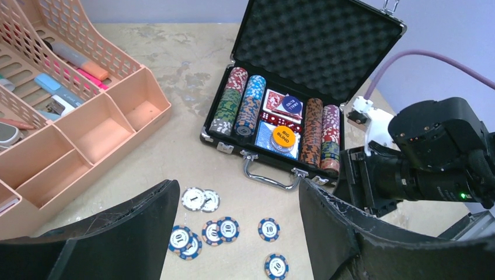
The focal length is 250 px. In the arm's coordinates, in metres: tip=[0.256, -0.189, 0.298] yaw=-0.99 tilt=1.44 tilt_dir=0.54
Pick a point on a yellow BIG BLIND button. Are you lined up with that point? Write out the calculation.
Yellow BIG BLIND button: at (284, 136)
Where the gripper would land if lowered straight down: (187, 261)
Gap right in the picture ≈ 0.154 m
Gap up in the picture ≈ 0.229 m
Picture right, in the arm's axes = (cos(yaw), sin(yaw)) = (cos(-0.99), sin(-0.99)) = (0.549, -0.836)
Picture up, in the arm's axes = (-sin(yaw), cos(yaw)) = (0.836, 0.549)
Move = gap right * picture right + gap up * picture up = 0.154 * (0.549, -0.836) + 0.229 * (0.836, 0.549) = (0.276, -0.003) m
Goal = tip + move = (0.256, -0.189) + (0.276, -0.003) = (0.532, -0.192) m
Length of the move = sqrt(0.276^2 + (-0.003)^2) = 0.276 m
Lined up (within 0.02 m)? 0.276 >= 0.02, so no
